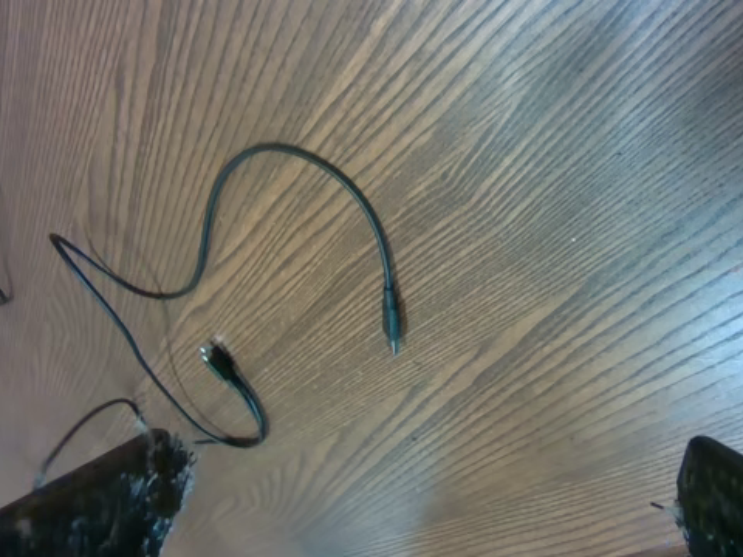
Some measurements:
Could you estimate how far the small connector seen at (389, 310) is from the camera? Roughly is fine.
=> 32 cm
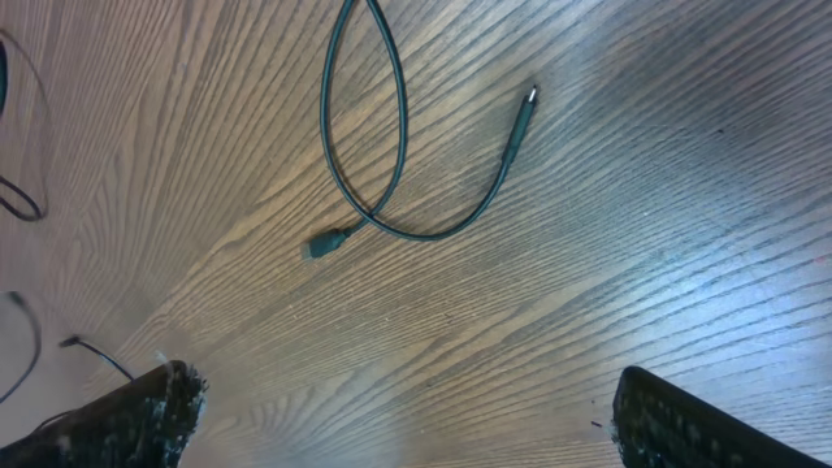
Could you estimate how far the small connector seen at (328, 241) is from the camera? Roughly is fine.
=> 31 cm
